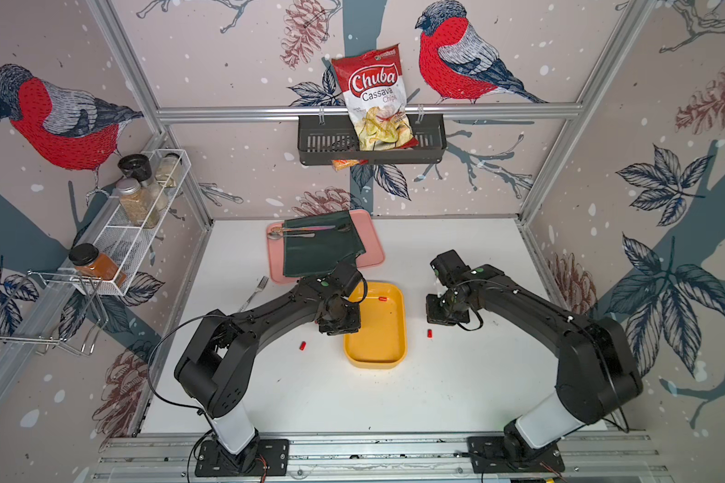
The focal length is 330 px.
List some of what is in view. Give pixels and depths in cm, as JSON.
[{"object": "fork with white handle", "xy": [261, 285], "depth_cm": 105.2}, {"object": "dark green cloth napkin", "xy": [300, 254], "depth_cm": 112.2}, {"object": "small silver spoon", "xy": [273, 235], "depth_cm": 116.0}, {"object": "long gold colourful spoon", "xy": [276, 228], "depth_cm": 119.6}, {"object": "pink plastic tray", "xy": [373, 255], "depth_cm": 111.1}]
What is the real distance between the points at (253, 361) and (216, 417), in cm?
8.5
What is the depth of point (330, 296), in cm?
63.9
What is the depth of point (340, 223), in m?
1.213
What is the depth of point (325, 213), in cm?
125.6
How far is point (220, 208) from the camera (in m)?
1.247
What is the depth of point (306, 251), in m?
1.131
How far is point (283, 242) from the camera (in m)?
1.158
